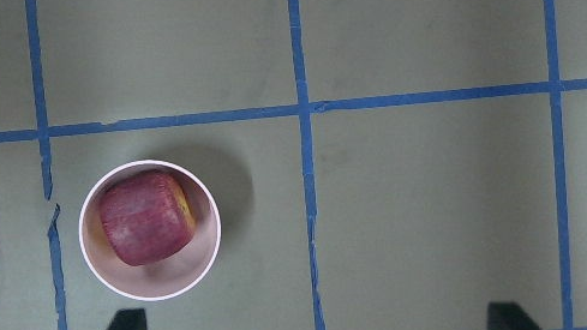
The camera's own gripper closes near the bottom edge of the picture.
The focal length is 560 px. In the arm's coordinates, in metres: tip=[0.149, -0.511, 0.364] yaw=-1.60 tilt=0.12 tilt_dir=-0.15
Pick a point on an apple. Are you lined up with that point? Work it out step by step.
Apple: pixel (148, 223)
Where the gripper would land: (283, 187)
Error right in the picture ≈ -0.115 m
Error up in the picture ≈ -0.022 m
Picture right, in the arm's axes = (cos(yaw), sin(yaw)) = (cos(-1.60), sin(-1.60)) = (-0.029, -1.000)
Picture up, in the arm's axes = (-sin(yaw), cos(yaw)) = (1.000, -0.029)
Move = error right × picture right + error up × picture up = -0.115 × (-0.029, -1.000) + (-0.022) × (1.000, -0.029) = (-0.019, 0.116) m
Goal = tip + move = (0.149, -0.511) + (-0.019, 0.116) = (0.130, -0.395) m
Distance to move = √((-0.019)² + 0.116²) = 0.118 m
Lined up (within 0.02 m)? 0.118 ≥ 0.02, so no
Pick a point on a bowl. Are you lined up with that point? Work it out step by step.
Bowl: pixel (169, 277)
Where the gripper would land: (283, 187)
Error right in the picture ≈ -0.104 m
Error up in the picture ≈ -0.075 m
Picture right, in the arm's axes = (cos(yaw), sin(yaw)) = (cos(-1.60), sin(-1.60)) = (-0.029, -1.000)
Picture up, in the arm's axes = (-sin(yaw), cos(yaw)) = (1.000, -0.029)
Move = error right × picture right + error up × picture up = -0.104 × (-0.029, -1.000) + (-0.075) × (1.000, -0.029) = (-0.072, 0.106) m
Goal = tip + move = (0.149, -0.511) + (-0.072, 0.106) = (0.077, -0.405) m
Distance to move = √((-0.072)² + 0.106²) = 0.128 m
Lined up (within 0.02 m)? 0.128 ≥ 0.02, so no
